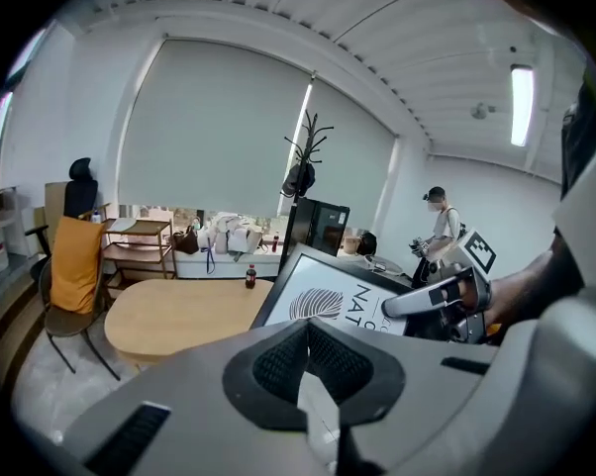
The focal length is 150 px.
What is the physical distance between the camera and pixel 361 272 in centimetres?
19.6

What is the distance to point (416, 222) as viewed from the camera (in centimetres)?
264.5

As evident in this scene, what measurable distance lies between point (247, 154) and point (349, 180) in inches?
54.01

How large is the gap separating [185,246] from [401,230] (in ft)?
11.01

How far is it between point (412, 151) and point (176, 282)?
3538 millimetres

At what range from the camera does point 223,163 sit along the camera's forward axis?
1.33 m

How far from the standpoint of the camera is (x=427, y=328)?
0.479 feet

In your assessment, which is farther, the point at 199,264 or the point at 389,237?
the point at 389,237

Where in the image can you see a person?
[442, 225]

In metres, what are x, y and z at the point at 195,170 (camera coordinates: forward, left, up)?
(1.242, 1.000, 0.658)

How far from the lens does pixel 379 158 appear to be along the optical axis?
81.00 inches

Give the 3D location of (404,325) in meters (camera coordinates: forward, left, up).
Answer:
(0.162, -0.148, -0.122)

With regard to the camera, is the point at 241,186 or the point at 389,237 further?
the point at 389,237

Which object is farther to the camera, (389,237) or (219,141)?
(389,237)

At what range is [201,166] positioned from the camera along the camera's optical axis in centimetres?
125.3

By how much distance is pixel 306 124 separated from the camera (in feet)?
4.86

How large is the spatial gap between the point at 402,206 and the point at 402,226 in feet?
1.37

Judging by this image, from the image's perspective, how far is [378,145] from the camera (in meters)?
1.96
